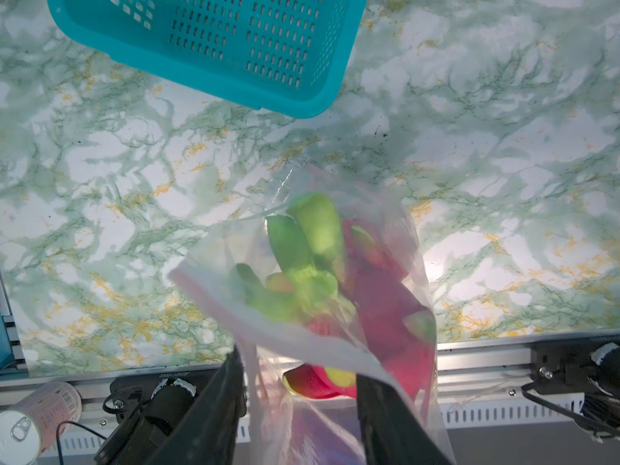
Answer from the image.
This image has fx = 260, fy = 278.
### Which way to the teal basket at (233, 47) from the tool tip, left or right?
left

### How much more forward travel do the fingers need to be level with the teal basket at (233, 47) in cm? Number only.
30.4

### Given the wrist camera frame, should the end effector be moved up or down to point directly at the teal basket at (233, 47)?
up

